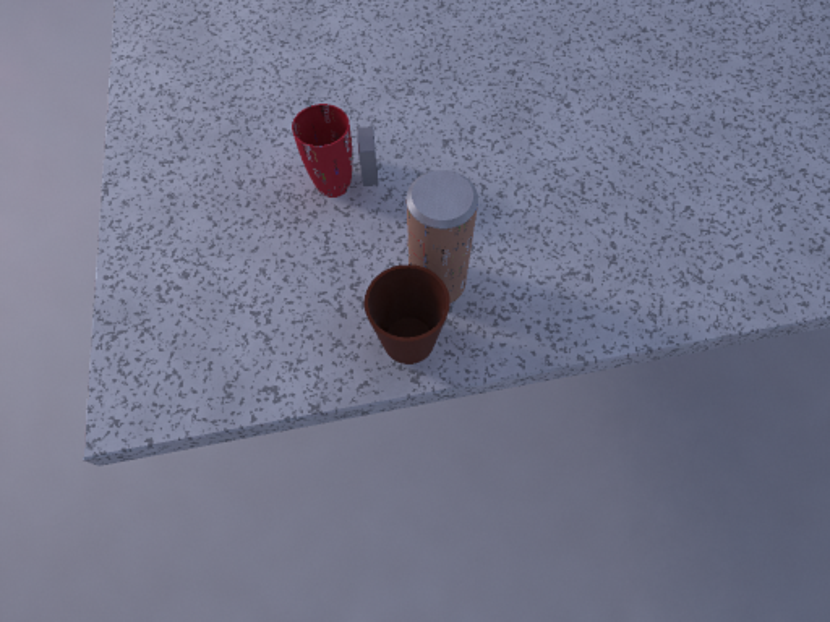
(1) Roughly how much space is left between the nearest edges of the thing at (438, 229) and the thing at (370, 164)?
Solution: around 103 mm
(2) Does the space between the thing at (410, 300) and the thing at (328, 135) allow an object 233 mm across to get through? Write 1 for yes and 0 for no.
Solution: 0
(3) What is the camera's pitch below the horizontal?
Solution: around 64 degrees
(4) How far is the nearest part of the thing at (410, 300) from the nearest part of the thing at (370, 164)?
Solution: around 146 mm
